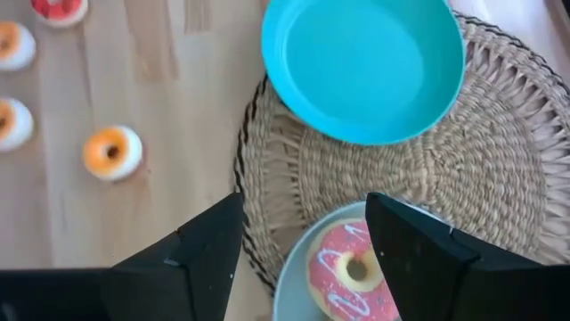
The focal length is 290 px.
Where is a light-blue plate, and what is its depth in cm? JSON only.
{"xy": [365, 56], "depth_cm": 29.9}
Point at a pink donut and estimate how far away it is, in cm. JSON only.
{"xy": [351, 294], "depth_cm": 21.1}
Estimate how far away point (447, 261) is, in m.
0.065
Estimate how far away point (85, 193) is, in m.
0.264
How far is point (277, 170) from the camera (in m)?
0.275
